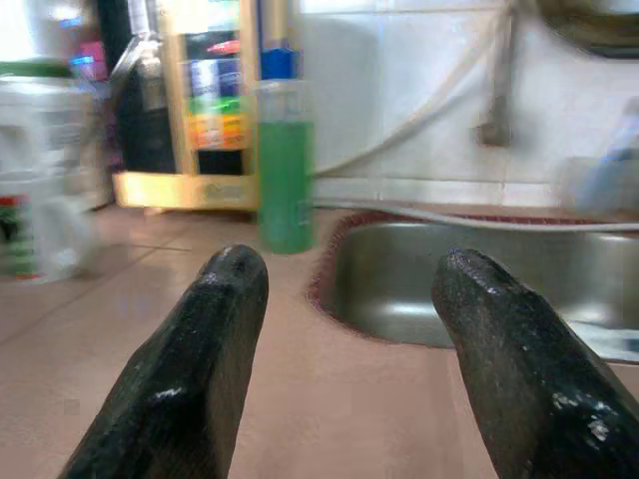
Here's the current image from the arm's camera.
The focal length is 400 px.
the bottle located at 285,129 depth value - 38 cm
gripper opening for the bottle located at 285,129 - 5 cm
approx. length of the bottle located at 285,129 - 19 cm
